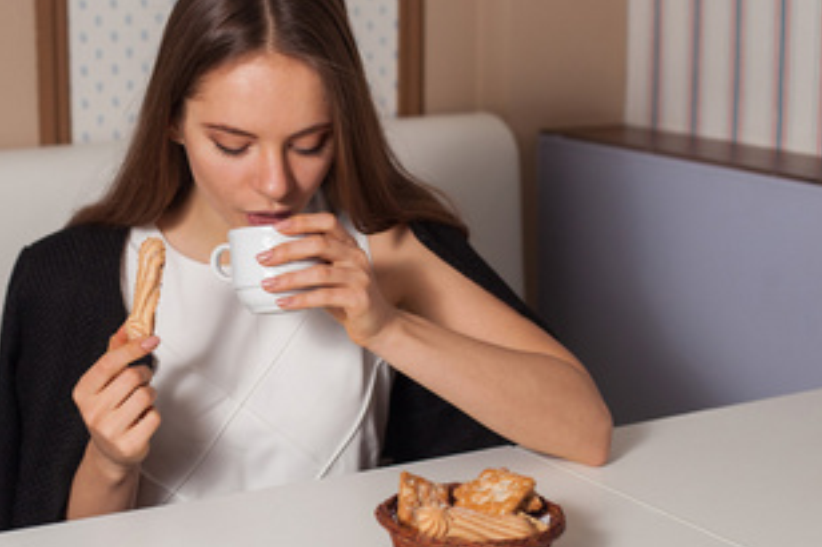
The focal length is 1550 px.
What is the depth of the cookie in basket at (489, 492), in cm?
115.1
